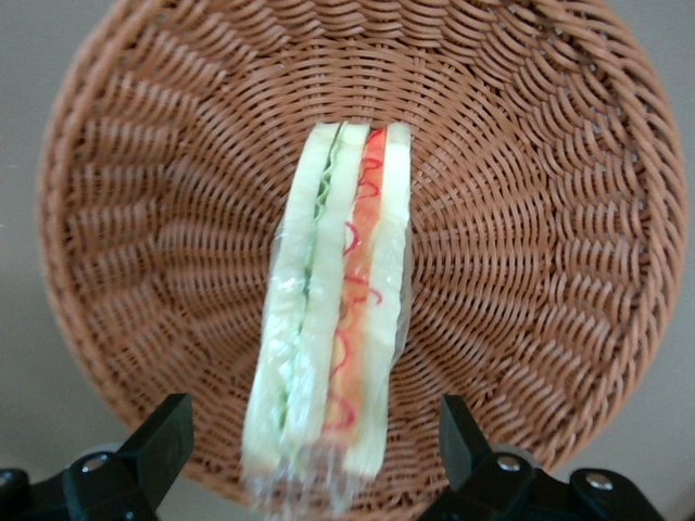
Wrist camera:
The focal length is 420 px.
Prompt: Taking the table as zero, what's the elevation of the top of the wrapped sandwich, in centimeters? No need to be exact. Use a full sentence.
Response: Measured up from the table, the highest point of the wrapped sandwich is at 12 cm.

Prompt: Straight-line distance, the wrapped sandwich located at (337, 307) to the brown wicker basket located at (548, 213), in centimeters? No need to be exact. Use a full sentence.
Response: The vector from the wrapped sandwich located at (337, 307) to the brown wicker basket located at (548, 213) has a length of 14 cm.

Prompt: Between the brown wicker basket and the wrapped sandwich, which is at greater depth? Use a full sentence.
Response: Checking the brown wicker basket against the wrapped sandwich, the farther from the camera turns out to be the brown wicker basket.

